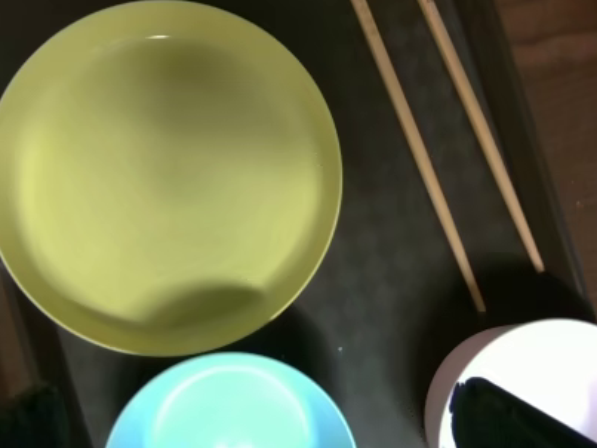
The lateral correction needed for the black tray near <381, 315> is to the right.
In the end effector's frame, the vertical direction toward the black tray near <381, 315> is down.
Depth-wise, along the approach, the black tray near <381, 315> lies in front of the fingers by 15.1 cm.
